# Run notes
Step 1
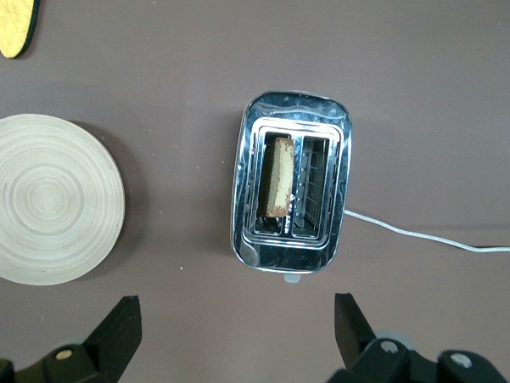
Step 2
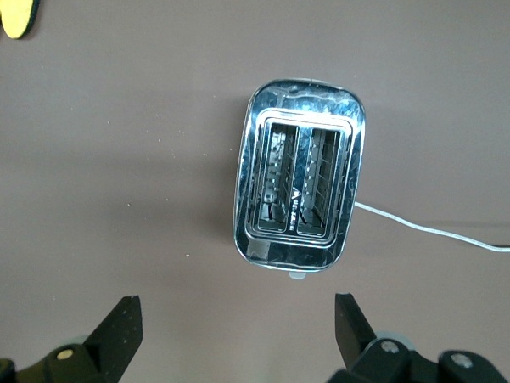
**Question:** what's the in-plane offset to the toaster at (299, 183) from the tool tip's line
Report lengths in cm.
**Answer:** The end effector points straight at the toaster at (299, 183) after shifting 6.3 cm to the right and 2.6 cm up.

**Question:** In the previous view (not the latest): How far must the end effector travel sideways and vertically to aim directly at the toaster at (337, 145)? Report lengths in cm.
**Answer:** The in-plane displacement between the gripper axis and the toaster at (337, 145) amounts to 11.9 cm to the right and 7.4 cm up.

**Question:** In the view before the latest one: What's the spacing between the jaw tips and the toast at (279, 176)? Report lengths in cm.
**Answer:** Straight-line range from the fingertips to the toast at (279, 176): 24.7 cm.

